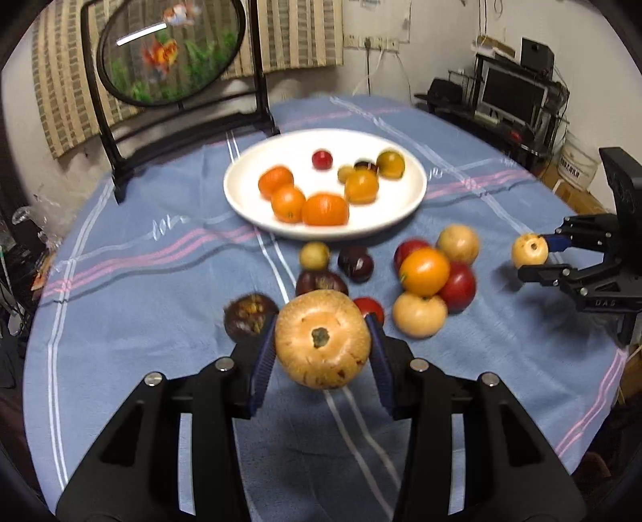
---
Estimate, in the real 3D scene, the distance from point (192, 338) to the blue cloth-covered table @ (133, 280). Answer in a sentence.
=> The straight-line distance between point (192, 338) and the blue cloth-covered table @ (133, 280) is 4.5 inches.
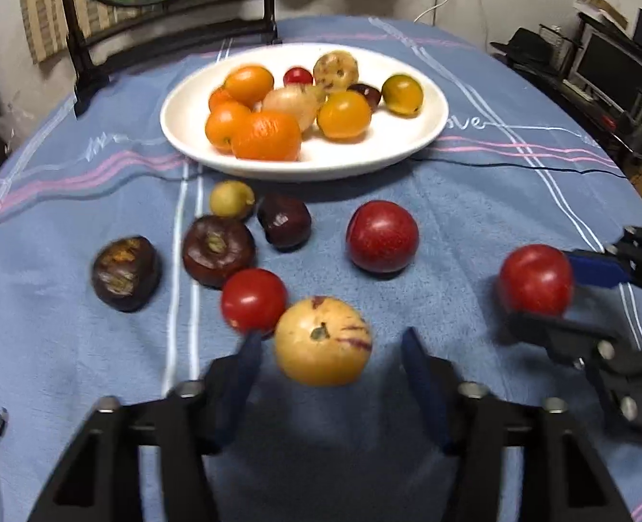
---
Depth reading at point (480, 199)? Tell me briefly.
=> The distance between the lens and point (480, 199) is 7.3 inches.
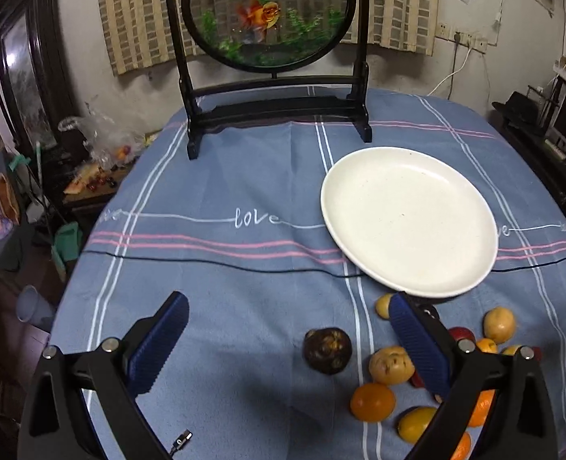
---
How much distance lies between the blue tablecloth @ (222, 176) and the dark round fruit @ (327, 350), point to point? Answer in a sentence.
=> From the blue tablecloth @ (222, 176) to the dark round fruit @ (327, 350) it is 11.9 inches.
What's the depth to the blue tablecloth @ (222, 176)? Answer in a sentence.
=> The range from the camera to the blue tablecloth @ (222, 176) is 15.2 inches.
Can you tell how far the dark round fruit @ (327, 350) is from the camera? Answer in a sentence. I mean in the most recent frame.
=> The dark round fruit @ (327, 350) lies at roughly 7.8 inches from the camera.
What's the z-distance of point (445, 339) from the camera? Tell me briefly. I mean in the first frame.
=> The z-distance from the camera to point (445, 339) is 6.8 inches.
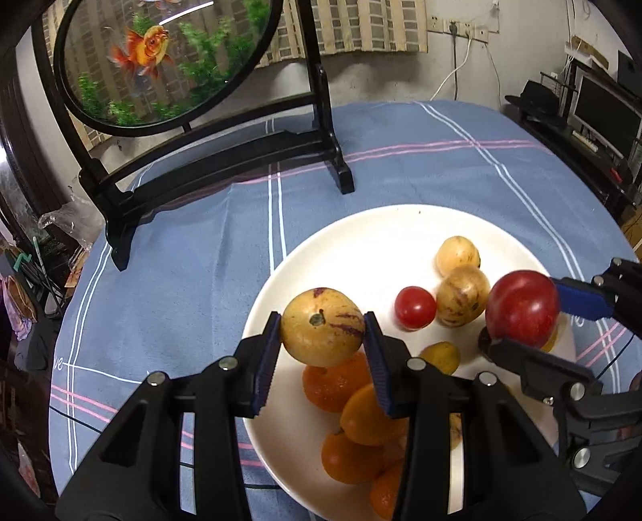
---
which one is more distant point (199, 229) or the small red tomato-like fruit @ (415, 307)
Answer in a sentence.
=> Between point (199, 229) and the small red tomato-like fruit @ (415, 307), the more distant from the lens is point (199, 229).
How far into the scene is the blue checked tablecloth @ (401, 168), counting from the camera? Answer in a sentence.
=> Seen from the camera, the blue checked tablecloth @ (401, 168) lies at a depth of 11.5 inches.
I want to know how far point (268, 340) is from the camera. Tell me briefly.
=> From the lens, point (268, 340) is about 3.7 inches away.
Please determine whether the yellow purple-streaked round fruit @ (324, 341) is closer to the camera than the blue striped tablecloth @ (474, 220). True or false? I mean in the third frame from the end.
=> true
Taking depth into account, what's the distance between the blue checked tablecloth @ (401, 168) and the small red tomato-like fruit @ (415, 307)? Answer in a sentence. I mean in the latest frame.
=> The vector from the blue checked tablecloth @ (401, 168) to the small red tomato-like fruit @ (415, 307) has a length of 8.1 inches.
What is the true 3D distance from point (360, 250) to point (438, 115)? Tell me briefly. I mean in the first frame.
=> From point (360, 250) to point (438, 115) it is 51.3 inches.
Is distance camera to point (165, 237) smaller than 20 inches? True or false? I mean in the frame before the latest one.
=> true
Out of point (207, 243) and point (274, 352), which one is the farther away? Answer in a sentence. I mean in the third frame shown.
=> Checking point (207, 243) against point (274, 352), the farther from the camera turns out to be point (207, 243).
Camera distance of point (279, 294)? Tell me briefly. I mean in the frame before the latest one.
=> Measured from the camera, point (279, 294) is 10.2 inches away.
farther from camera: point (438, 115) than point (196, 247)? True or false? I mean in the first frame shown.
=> true
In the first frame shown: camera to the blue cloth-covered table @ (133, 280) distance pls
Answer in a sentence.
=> The camera sees the blue cloth-covered table @ (133, 280) at a depth of 8.4 inches.
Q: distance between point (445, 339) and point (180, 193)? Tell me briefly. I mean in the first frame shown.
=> distance from point (445, 339) to point (180, 193) is roughly 15.3 inches
